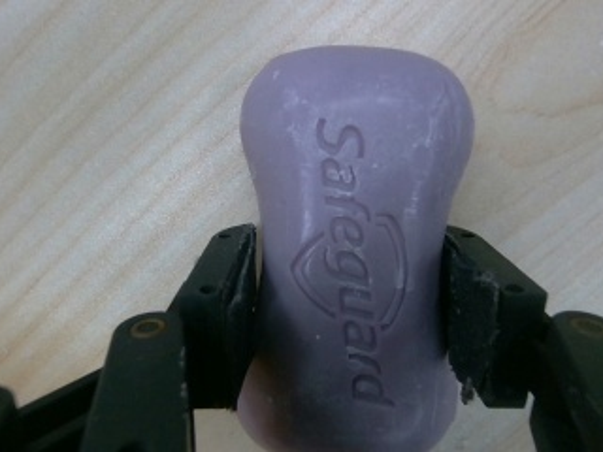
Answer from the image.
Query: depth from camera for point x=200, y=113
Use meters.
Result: approx. 0.112 m
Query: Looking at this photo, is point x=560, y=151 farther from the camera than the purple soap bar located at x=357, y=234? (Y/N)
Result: Y
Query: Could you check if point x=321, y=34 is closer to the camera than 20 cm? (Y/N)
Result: Y
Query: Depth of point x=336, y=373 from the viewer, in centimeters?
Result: approx. 7.9 cm
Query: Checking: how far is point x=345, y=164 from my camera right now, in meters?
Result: approx. 0.077 m
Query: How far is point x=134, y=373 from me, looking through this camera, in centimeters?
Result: approx. 5.7 cm
